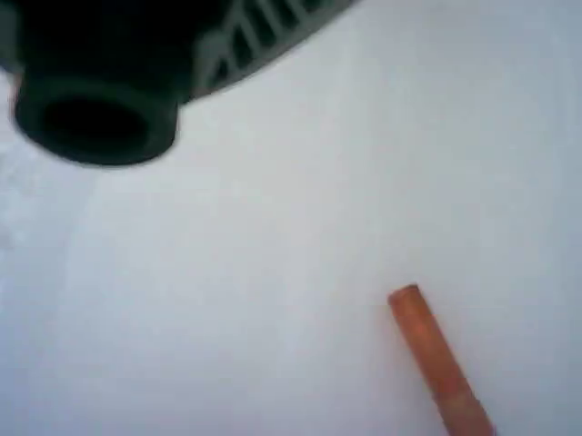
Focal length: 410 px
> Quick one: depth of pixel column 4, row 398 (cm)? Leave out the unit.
26.8
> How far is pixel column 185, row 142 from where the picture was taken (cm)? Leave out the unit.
23.2
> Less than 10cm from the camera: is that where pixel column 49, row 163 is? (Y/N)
N
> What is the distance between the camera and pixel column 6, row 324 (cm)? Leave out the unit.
25.6
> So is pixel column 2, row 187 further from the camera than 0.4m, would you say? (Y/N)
N
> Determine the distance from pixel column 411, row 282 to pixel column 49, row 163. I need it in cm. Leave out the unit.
22.0
